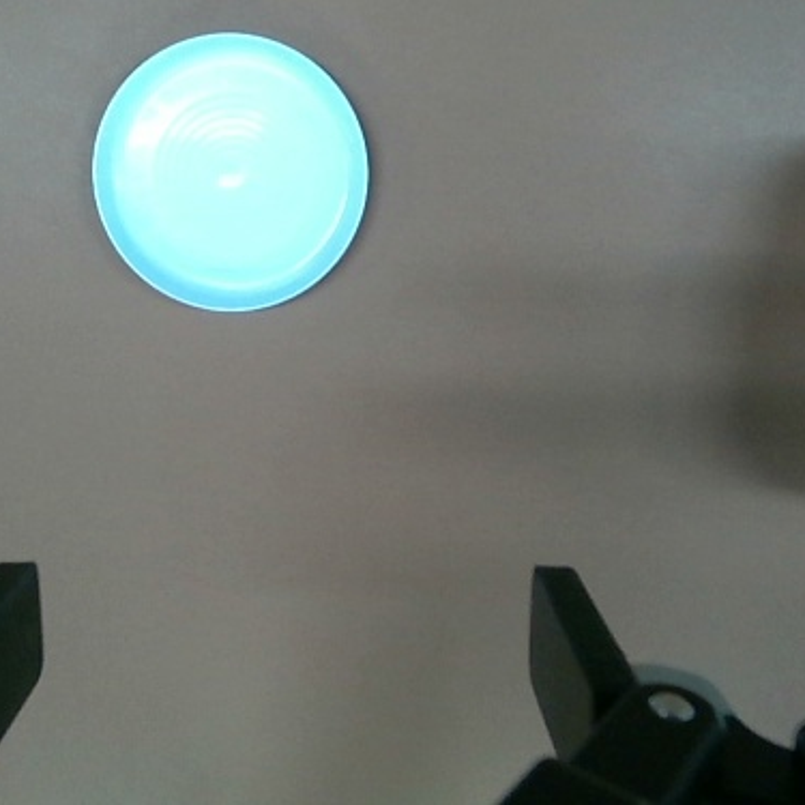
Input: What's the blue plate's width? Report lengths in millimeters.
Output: 186 millimeters
